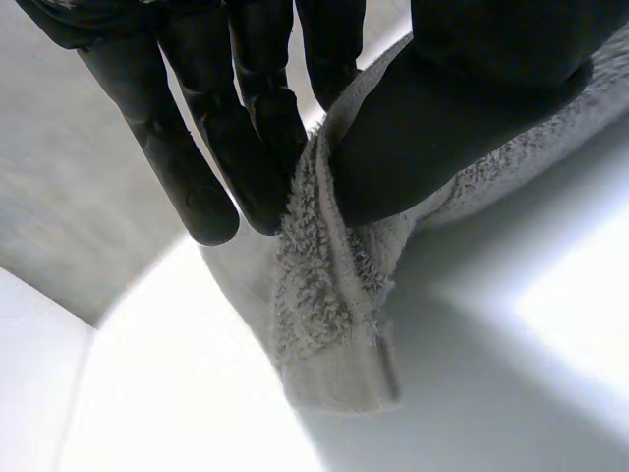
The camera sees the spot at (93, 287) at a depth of 56 cm.
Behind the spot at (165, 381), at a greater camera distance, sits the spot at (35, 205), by 15 cm.
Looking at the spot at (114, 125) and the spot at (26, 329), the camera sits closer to the spot at (26, 329).
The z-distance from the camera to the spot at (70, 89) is 49 cm.
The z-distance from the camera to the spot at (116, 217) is 54 cm.
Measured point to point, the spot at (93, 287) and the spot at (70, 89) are 27 cm apart.
